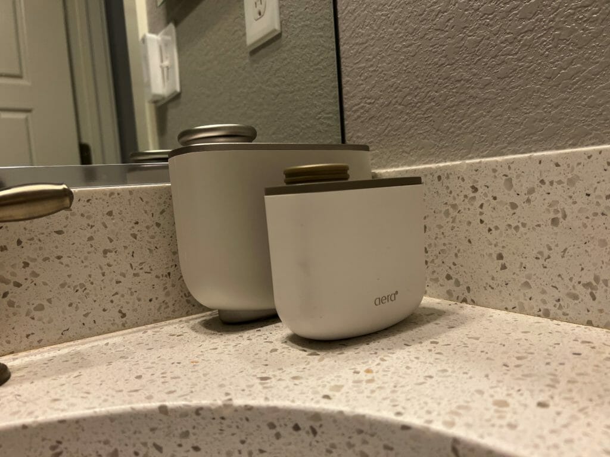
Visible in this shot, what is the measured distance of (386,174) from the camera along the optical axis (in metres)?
0.52

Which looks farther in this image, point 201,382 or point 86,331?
point 86,331

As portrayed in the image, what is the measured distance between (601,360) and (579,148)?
0.16m

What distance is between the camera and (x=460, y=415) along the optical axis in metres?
0.24

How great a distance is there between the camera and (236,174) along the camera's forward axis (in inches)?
16.4

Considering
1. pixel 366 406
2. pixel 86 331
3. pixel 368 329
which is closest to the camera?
pixel 366 406

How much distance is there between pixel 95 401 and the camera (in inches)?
12.0

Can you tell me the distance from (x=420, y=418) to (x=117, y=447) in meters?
0.19

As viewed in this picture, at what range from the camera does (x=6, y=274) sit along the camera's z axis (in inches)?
16.1

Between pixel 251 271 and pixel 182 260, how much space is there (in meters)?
0.07

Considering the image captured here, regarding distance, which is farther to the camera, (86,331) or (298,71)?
(298,71)

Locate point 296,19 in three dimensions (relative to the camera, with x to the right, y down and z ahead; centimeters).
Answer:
(-1, -30, 66)

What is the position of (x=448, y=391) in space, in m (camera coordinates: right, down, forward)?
(0.08, 0.10, 0.27)

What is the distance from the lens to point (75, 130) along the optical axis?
0.59 meters

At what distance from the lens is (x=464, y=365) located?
0.31 metres

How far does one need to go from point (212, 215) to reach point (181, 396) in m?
0.17

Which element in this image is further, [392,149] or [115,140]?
[115,140]

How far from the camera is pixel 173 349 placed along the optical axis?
40 centimetres

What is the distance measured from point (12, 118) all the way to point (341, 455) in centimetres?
53

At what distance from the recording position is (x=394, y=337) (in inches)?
14.9

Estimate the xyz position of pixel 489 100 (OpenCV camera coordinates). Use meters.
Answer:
(0.17, -0.12, 0.42)

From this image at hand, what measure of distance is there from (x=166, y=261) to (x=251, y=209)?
129 mm

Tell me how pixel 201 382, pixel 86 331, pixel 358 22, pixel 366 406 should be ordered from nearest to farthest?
pixel 366 406
pixel 201 382
pixel 86 331
pixel 358 22
